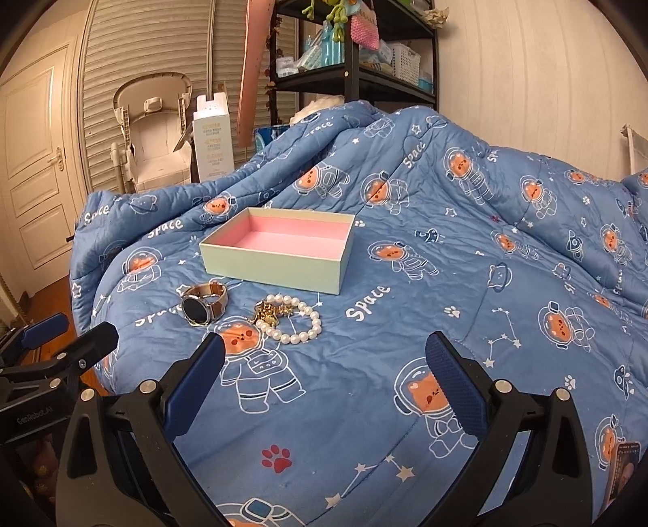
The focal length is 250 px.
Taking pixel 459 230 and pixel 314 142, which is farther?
pixel 314 142

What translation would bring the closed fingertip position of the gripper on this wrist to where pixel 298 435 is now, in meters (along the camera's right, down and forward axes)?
(-0.020, 0.090, 0.020)

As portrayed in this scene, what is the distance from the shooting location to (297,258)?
0.29 meters

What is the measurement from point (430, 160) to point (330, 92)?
0.84 m

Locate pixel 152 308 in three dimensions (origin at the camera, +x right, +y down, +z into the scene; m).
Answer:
(-0.220, 0.060, 0.261)

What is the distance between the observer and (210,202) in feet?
1.55

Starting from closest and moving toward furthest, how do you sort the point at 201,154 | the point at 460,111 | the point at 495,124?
the point at 201,154, the point at 495,124, the point at 460,111

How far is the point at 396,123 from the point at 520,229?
0.36 meters

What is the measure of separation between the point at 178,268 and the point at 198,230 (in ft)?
0.45

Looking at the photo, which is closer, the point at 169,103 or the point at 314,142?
the point at 314,142

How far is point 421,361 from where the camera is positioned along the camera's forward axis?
0.22 metres

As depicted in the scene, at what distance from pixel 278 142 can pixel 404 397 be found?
2.007 feet

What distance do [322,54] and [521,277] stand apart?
39.91 inches

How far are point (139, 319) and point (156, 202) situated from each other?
256 millimetres

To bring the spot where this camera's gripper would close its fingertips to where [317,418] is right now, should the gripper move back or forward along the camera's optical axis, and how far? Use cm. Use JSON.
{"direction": "forward", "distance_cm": 3.5}

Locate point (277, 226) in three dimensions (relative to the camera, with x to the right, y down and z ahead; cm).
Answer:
(-8.4, -6.3, 44.6)

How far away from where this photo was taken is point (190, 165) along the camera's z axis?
1.16m

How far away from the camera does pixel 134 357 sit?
190 mm

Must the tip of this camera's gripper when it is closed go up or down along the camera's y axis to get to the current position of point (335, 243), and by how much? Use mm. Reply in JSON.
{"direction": "up", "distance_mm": 66}

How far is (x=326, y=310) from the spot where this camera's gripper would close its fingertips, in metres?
0.15

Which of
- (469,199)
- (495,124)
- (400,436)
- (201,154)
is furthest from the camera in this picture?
(495,124)

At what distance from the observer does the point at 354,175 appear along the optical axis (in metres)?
0.48

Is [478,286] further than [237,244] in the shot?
No

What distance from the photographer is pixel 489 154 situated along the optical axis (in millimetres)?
468

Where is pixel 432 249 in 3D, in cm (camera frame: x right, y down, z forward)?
(18.6, -2.0, 39.8)

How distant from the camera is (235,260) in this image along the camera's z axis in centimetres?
31.5

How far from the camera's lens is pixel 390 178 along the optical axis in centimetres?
48.6
